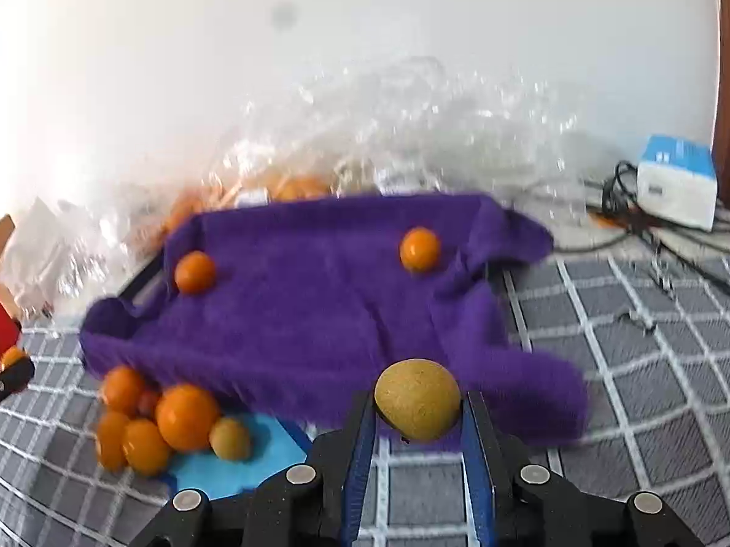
Q: Depth check: which is nearer the camera, the brown-green kiwi located at (x=418, y=398) or the white-blue box located at (x=677, y=183)?
A: brown-green kiwi
Q: For my lab report, what is the width of the brown-green kiwi located at (x=418, y=398)? Measure in inches.
A: 1.1
Q: How much distance separates the camera from the blue mat located at (x=225, y=469)? Measure in inches.
A: 7.2
